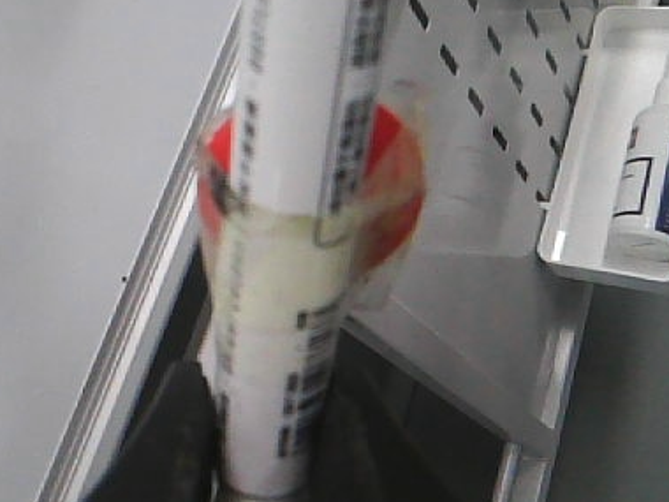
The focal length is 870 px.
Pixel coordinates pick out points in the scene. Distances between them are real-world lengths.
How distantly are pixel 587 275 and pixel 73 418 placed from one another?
1.308 ft

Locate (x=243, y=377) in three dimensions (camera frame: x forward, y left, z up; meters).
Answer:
(0.110, 0.011, -0.016)

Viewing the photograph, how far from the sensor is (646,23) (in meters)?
0.615

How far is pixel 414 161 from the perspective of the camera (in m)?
0.115

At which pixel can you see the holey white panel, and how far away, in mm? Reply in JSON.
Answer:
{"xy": [499, 59], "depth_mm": 490}

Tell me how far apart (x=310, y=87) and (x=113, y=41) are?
169 millimetres

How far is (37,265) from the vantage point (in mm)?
229

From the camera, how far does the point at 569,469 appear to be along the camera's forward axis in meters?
0.986

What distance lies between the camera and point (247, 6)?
0.087 metres

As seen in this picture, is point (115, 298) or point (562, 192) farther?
point (562, 192)

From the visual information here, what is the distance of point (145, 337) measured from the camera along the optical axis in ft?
0.863

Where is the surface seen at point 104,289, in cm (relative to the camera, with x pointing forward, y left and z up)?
(25.1, 6.7, -1.1)

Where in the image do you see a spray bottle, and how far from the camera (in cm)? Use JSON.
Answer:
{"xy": [661, 171], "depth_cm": 54.5}

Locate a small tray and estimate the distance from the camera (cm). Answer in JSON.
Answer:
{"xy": [578, 259], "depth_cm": 56.7}

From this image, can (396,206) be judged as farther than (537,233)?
No

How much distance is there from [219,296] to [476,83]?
38.5 centimetres

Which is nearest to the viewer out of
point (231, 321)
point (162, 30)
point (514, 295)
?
point (231, 321)

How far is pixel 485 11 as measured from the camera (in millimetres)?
467

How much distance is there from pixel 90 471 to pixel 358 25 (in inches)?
7.92

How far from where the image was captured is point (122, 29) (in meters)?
0.242
